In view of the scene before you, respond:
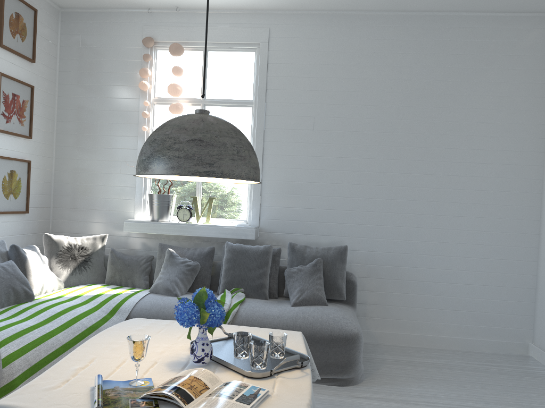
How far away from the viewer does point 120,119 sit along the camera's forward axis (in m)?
5.55

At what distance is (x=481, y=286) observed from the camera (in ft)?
16.9

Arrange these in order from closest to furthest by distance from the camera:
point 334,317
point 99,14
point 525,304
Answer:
point 334,317 → point 525,304 → point 99,14

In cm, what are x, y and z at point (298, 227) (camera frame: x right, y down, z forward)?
(30, 17, 536)

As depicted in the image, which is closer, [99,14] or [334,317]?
[334,317]

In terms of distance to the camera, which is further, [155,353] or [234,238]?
[234,238]

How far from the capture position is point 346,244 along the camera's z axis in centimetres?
531

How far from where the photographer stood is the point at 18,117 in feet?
16.2

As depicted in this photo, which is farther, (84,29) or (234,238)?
(84,29)

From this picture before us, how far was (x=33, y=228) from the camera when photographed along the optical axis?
5.32 m

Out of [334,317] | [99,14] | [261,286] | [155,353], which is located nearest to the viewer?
[155,353]

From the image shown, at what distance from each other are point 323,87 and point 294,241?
1.78 metres

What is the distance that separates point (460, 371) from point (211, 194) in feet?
10.5

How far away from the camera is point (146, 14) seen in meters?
5.51

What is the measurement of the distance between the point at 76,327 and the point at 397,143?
369 centimetres

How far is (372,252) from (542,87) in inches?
99.9

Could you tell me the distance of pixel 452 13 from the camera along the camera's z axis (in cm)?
513

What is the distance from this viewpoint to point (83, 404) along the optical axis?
1.75 metres

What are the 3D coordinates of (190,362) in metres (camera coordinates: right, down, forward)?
(-0.39, 0.72, 2.27)

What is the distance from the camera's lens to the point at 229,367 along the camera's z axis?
2.19 m

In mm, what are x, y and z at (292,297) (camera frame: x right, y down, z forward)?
(192, 820, 4535)

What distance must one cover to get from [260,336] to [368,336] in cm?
285

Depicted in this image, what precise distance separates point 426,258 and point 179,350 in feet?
11.6
